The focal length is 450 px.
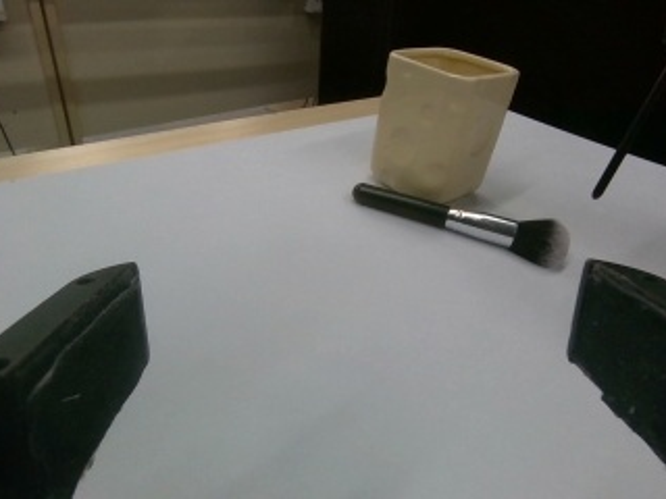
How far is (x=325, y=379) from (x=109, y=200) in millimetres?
220

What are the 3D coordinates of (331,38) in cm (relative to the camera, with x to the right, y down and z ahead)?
(-0.4, -63.5, 135.7)

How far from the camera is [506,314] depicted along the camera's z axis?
0.931 ft

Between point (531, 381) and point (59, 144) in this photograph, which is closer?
point (531, 381)

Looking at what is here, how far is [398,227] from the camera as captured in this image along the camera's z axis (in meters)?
0.351

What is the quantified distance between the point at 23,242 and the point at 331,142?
0.297m

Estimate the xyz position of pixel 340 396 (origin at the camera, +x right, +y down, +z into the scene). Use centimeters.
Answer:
(0.3, 7.1, 21.8)

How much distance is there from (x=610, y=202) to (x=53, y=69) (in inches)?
55.03

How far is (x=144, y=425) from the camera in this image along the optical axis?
0.191 meters

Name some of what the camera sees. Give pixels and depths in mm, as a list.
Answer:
- cup [442, 123]: 337 mm
- brush [465, 219]: 346 mm

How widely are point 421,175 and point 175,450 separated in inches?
10.46

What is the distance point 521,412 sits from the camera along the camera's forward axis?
224mm

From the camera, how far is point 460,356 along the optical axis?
24.9 cm

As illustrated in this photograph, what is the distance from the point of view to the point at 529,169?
1.570 ft

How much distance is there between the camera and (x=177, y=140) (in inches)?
18.71

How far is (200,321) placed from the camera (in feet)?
0.805

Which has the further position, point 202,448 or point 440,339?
point 440,339

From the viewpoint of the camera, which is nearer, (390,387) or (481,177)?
(390,387)
